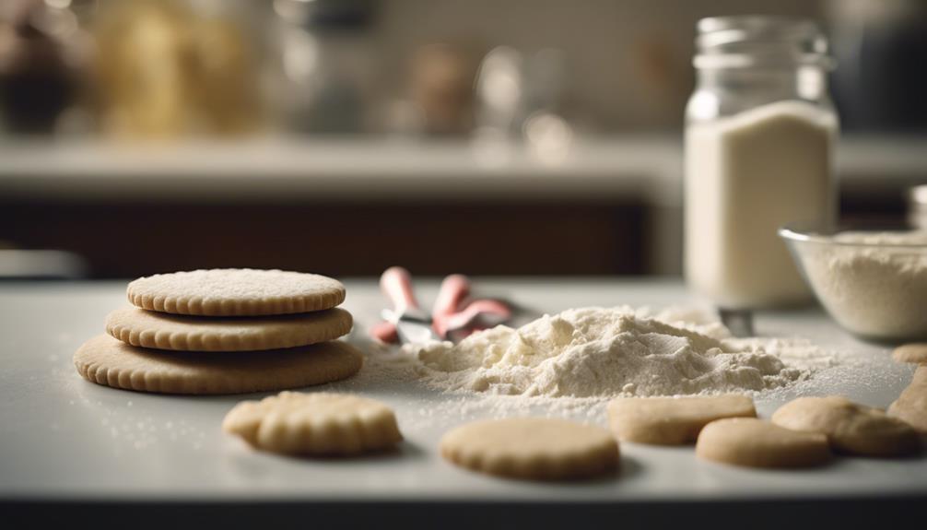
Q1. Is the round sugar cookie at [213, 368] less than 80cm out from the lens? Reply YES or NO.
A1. YES

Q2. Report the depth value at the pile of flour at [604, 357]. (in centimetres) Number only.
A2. 45.9

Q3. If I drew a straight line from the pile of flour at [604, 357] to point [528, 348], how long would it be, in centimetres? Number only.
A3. 2.6

